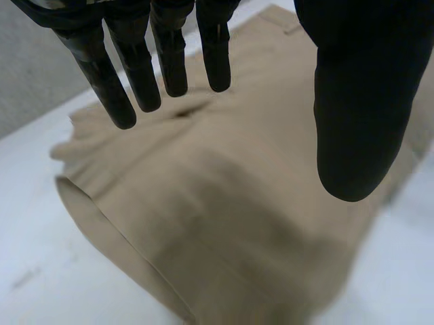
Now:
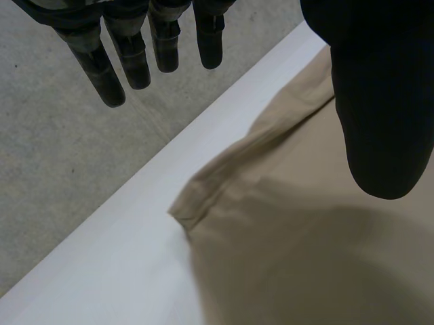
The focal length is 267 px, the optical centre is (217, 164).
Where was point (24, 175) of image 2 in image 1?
out of view
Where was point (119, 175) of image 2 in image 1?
[73, 87]
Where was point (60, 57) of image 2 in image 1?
out of view
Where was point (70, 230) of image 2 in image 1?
[20, 125]
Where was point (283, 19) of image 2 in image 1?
out of view
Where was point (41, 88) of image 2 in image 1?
out of view
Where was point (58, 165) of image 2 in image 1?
[15, 63]
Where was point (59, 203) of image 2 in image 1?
[12, 98]
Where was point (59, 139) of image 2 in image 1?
[18, 38]
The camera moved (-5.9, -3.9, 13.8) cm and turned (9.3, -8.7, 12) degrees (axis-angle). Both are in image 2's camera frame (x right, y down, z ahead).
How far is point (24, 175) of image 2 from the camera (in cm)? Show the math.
Same point in image 1: out of view, so can't triangulate
Estimated depth: about 54.2 cm
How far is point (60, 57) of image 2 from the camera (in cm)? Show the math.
Same point in image 1: out of view, so can't triangulate
Estimated depth: about 54.5 cm
